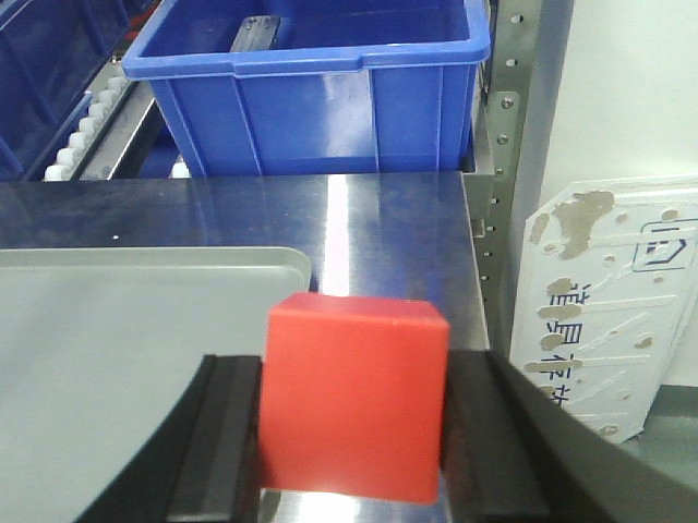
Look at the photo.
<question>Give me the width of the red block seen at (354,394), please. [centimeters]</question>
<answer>3.3 centimeters.</answer>
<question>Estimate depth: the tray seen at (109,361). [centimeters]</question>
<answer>40.7 centimeters.</answer>
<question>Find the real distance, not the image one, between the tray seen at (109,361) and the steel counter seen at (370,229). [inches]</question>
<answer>9.8 inches.</answer>
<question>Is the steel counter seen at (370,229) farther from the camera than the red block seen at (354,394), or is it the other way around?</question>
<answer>The steel counter.</answer>
